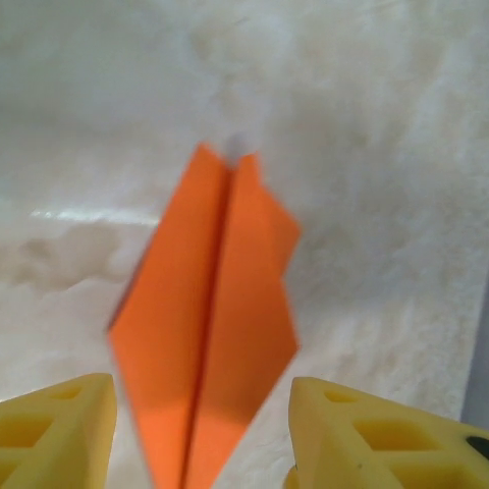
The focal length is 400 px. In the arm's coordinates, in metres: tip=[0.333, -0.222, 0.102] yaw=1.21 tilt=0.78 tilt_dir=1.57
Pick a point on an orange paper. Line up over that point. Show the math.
Orange paper: at (203, 335)
Where the gripper would land: (50, 300)
Offset right in the picture ≈ 0.076 m
Offset up in the picture ≈ -0.035 m
Picture right, in the arm's axes = (cos(yaw), sin(yaw)) = (cos(1.21), sin(1.21)) = (0.353, 0.936)
Picture up, in the arm's axes = (-sin(yaw), cos(yaw)) = (-0.936, 0.353)
Move = offset right × picture right + offset up × picture up = 0.076 × (0.353, 0.936) + (-0.035) × (-0.936, 0.353) = (0.060, 0.059) m
Target = tip + move = (0.333, -0.222) + (0.060, 0.059) = (0.393, -0.163) m
Distance to move = √(0.060² + 0.059²) = 0.084 m
Lined up to begin with (within 0.02 m)? 0.084 ≥ 0.02, so no
